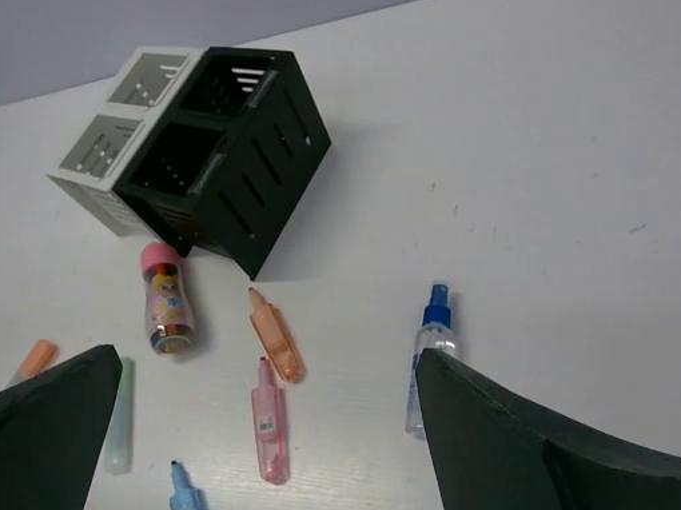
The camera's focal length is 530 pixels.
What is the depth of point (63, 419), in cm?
11.5
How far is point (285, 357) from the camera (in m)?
0.483
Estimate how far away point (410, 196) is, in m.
0.522
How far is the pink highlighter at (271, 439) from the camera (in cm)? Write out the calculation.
Actual size ~ 11.3 cm
Opposite edges: (263, 358), (276, 484)
Size in the image = sqrt((276 - 263)**2 + (484 - 358)**2) = 127 px
Distance = focal length * actual size / size in the image = 530 * 11.3 / 127 = 47.2 cm
